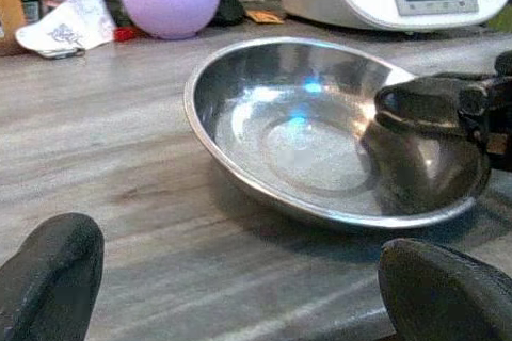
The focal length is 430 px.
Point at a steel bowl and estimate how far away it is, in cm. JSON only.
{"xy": [281, 109], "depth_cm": 27.6}
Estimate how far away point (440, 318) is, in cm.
7.8
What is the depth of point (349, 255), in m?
0.19
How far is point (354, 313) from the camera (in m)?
0.17
